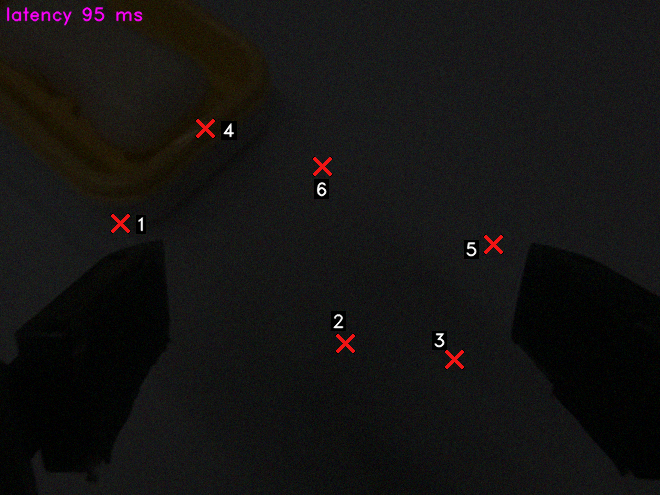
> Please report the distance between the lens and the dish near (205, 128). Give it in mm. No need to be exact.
165 mm.
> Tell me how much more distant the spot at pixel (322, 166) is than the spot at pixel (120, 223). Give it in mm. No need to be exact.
40 mm.
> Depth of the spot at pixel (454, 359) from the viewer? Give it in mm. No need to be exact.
183 mm.
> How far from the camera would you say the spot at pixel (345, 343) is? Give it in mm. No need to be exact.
178 mm.
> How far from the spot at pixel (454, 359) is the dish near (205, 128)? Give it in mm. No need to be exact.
133 mm.
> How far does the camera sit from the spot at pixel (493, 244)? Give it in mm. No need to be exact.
208 mm.
